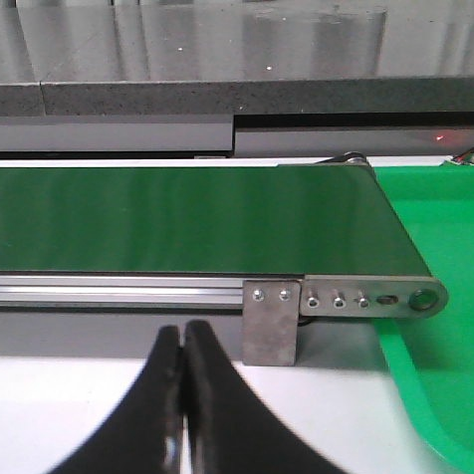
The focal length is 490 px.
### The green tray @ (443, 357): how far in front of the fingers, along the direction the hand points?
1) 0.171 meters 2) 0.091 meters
1)

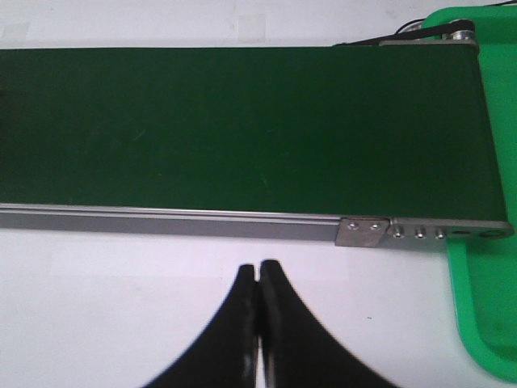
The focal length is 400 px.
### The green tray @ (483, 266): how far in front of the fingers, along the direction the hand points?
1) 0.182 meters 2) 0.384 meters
1)

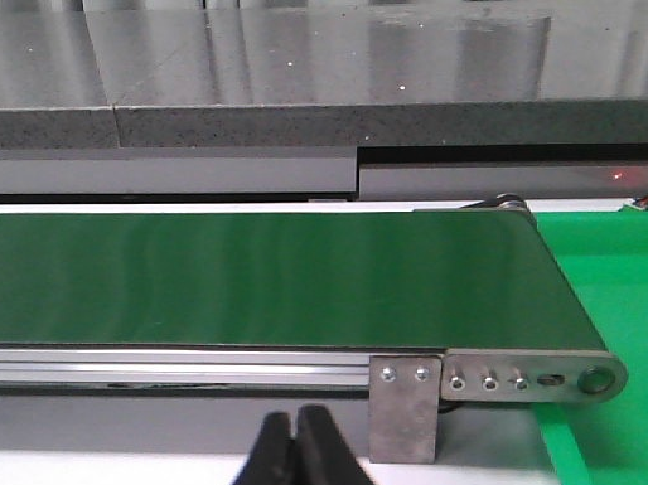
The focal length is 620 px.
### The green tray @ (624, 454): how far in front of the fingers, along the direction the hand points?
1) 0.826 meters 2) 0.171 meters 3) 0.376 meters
2)

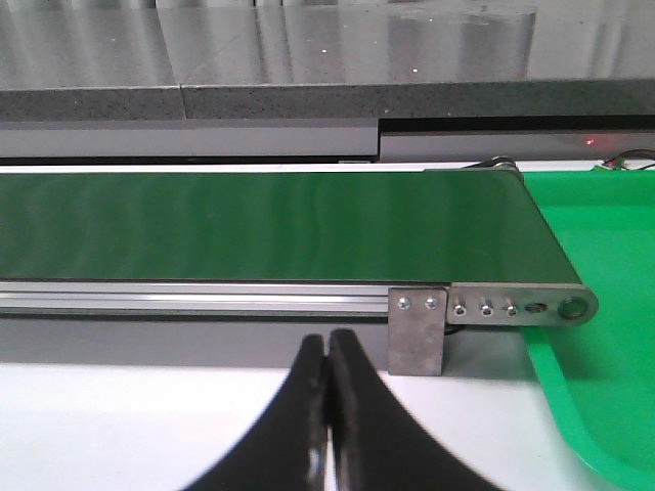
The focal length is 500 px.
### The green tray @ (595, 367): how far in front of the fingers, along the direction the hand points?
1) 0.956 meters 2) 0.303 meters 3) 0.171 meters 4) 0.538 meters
3)

